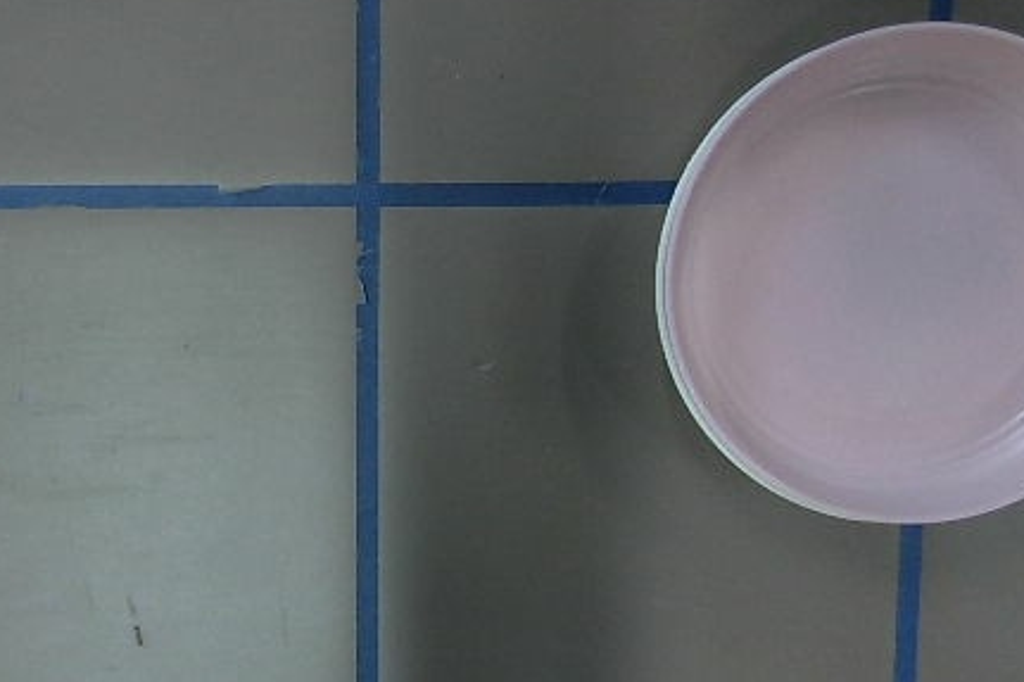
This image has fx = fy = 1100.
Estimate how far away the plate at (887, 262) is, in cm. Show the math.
True size ≈ 20.0 cm
Opposite edges: (883, 29), (883, 519)
Apparent size = 519 - 29 = 490 px
Depth = focal length × true size / apparent size = 1100 × 20.0 / 490 = 44.9 cm
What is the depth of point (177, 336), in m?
0.481
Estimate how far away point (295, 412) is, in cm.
48.5
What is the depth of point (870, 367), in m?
0.474
